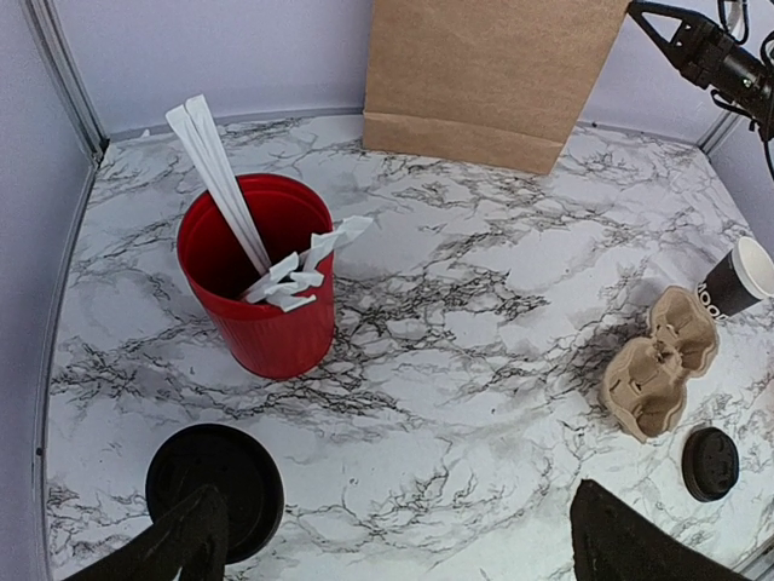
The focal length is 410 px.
### How much higher or lower than the tool line is the brown paper bag located at <481, 81>, as seen by the wrist camera?
A) up 13.8 centimeters
B) down 13.8 centimeters
A

### Could you estimate how far the brown paper bag located at <481, 81> is from the camera?
A) 25.7 centimeters
B) 40.7 centimeters
C) 64.3 centimeters
D) 16.3 centimeters
B

### Should the end effector go left or right so it's aligned with the brown paper bag located at <481, 81>?
A) left
B) right
B

